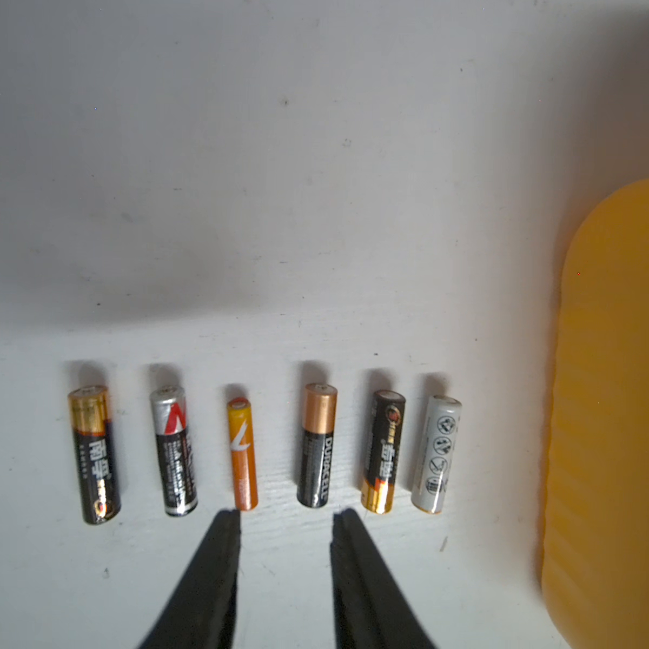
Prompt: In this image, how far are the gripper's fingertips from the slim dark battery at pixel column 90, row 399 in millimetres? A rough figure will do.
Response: 88 mm.

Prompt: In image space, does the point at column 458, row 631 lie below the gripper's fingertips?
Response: Yes.

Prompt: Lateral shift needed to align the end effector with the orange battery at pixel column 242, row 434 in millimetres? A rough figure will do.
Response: Left by 20 mm.

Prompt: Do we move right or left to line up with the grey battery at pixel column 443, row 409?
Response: Right.

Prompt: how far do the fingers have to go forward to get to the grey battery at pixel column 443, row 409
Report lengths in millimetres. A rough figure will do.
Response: 62 mm.

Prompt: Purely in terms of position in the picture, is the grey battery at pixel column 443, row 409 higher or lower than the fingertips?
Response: Higher.

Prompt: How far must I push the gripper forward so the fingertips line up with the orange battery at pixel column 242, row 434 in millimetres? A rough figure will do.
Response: 51 mm.

